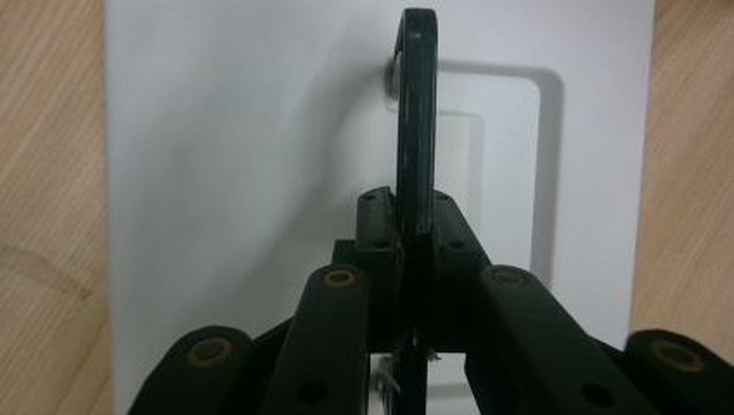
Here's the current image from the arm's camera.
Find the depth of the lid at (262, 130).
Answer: 5.5in.
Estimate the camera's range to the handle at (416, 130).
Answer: 3.1in.
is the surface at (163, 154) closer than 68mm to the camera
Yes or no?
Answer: No.
